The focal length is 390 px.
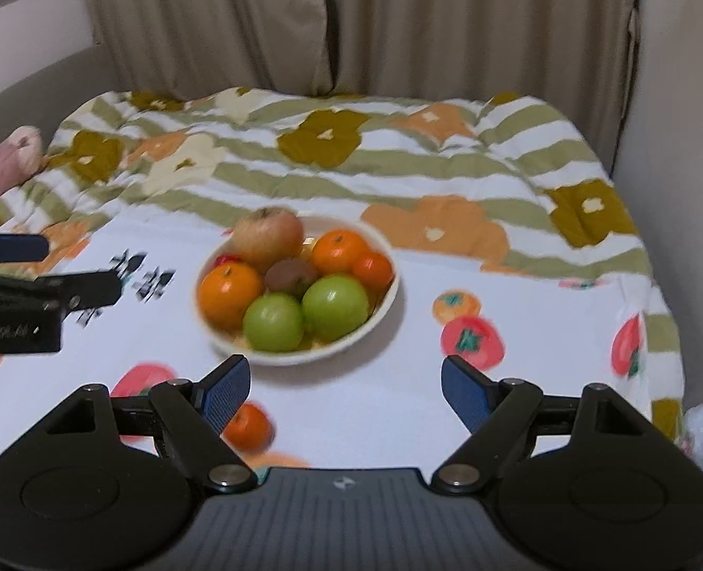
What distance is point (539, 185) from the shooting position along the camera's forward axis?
2.797 feet

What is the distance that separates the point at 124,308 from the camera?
1.287ft

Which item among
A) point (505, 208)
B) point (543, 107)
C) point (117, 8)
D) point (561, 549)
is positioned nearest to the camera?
point (561, 549)

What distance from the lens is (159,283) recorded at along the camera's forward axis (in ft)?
1.37

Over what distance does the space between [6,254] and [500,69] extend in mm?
1391

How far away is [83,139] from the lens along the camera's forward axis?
3.467ft

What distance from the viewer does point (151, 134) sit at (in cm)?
117.4

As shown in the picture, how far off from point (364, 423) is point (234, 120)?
1.26 metres

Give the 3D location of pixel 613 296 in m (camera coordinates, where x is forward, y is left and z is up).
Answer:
(0.336, -0.270, -0.014)

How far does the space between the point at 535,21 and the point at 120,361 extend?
139.7cm

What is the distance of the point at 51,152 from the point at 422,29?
4.533ft

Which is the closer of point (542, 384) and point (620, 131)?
point (542, 384)

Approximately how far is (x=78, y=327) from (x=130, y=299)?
0.08m

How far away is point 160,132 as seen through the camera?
1204mm

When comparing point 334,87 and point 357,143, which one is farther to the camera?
point 334,87

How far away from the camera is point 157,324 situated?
37.4 cm

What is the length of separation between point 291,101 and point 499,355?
42.87 inches

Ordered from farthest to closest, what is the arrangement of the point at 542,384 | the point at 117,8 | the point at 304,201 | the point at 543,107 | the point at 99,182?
the point at 117,8
the point at 99,182
the point at 543,107
the point at 304,201
the point at 542,384

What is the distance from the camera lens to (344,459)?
27.3cm

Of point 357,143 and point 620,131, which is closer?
point 357,143

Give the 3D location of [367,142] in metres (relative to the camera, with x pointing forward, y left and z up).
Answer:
(0.903, -0.039, 0.345)

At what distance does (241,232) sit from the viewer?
373 millimetres

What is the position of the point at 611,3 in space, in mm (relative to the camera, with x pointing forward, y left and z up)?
(780, -842, 882)
